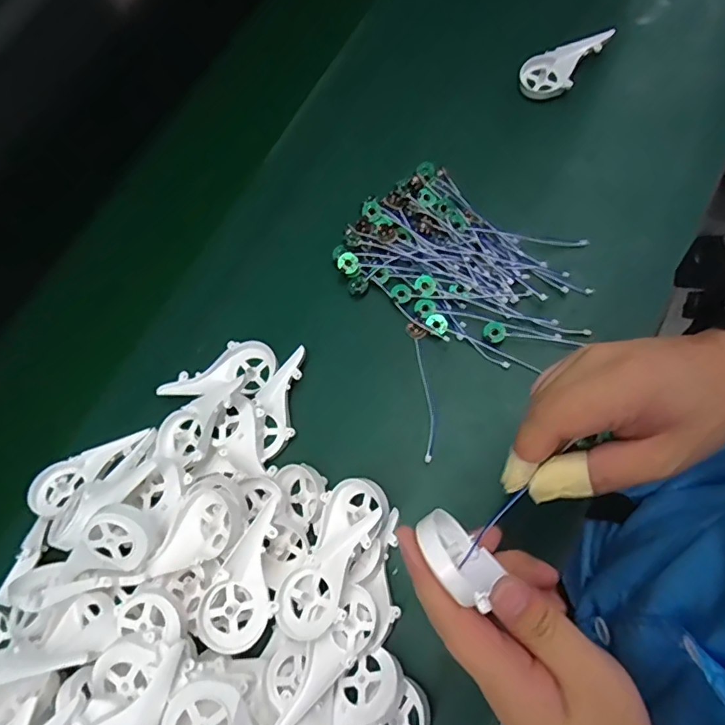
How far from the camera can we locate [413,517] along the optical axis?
38.4 centimetres

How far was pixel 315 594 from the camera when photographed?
0.351 metres

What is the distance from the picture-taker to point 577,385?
23.8cm

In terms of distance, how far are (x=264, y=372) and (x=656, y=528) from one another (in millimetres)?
341

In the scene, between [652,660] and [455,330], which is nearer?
[652,660]

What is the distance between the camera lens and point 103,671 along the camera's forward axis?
0.332 meters

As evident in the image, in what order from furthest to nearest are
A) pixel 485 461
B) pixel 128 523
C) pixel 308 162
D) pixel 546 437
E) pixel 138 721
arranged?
pixel 308 162
pixel 485 461
pixel 128 523
pixel 138 721
pixel 546 437

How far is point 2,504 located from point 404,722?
37.8cm

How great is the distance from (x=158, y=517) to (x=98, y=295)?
305mm

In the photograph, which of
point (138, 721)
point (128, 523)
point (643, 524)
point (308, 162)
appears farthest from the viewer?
point (308, 162)

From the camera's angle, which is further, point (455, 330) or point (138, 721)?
point (455, 330)

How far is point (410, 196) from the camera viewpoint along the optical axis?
453mm

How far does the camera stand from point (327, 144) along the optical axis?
508 millimetres

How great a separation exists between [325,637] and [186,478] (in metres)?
0.147

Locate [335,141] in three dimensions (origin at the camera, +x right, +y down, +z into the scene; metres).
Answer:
(-0.027, -0.220, 0.508)

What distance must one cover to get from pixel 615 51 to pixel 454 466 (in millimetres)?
427

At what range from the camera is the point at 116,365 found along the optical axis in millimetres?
543

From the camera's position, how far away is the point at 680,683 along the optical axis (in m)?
0.301

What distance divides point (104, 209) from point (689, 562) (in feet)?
2.097

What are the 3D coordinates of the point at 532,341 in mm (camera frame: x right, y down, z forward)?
(137, -17, 409)

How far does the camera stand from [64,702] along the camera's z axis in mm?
333

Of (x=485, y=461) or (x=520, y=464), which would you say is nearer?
(x=520, y=464)

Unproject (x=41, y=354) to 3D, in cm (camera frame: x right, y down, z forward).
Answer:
(-33.1, -0.9, 54.8)
